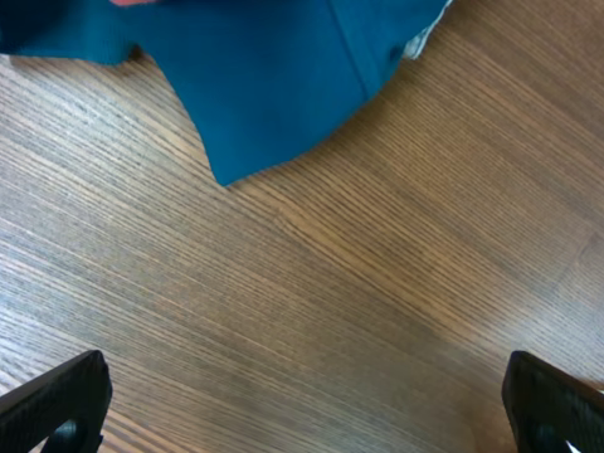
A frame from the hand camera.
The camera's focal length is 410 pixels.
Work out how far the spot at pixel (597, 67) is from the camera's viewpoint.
22.8 cm
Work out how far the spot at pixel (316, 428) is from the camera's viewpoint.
22.1 cm
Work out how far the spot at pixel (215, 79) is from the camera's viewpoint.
15.2 cm
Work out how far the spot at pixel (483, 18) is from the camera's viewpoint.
21.3 cm
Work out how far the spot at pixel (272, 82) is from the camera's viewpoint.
14.8 cm
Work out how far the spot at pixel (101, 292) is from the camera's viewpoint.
19.5 cm
